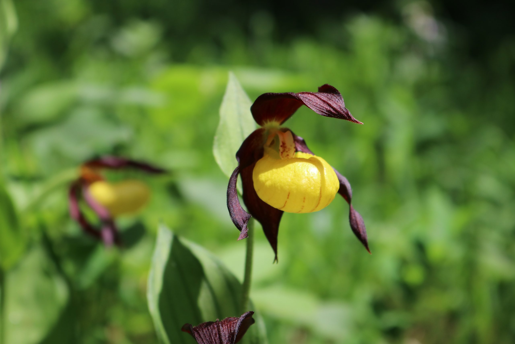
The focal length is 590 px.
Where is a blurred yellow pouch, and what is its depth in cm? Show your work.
Pixel: (120, 196)
Opposite edges: (89, 193), (149, 198)
Size in pixels = sqrt((149 - 89)^2 + (198 - 193)^2) = 60 px
Physical size: about 3.5 cm
Distance = focal length * physical size / size in pixels = 590 * 3.5 / 60 = 34.4 cm
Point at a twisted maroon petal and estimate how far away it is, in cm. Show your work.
Pixel: (249, 194)
Opposite edges: (244, 140), (274, 260)
Size in pixels = sqrt((274 - 244)^2 + (260 - 140)^2) = 124 px
Physical size: about 4.6 cm
Distance = focal length * physical size / size in pixels = 590 * 4.6 / 124 = 21.9 cm
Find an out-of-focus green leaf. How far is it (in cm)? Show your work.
Pixel: (232, 125)
Opposite edges: (225, 173), (235, 76)
Size in pixels = sqrt((235 - 225)^2 + (173 - 76)^2) = 98 px
Physical size: about 3.8 cm
Distance = focal length * physical size / size in pixels = 590 * 3.8 / 98 = 22.9 cm
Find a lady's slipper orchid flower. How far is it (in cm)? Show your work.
Pixel: (287, 166)
Opposite edges: (276, 259), (301, 91)
Size in pixels = sqrt((301 - 276)^2 + (259 - 91)^2) = 170 px
Physical size: about 5.9 cm
Distance = focal length * physical size / size in pixels = 590 * 5.9 / 170 = 20.5 cm
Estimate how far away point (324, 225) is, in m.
0.475
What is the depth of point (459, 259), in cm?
38.9
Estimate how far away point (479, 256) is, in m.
0.383
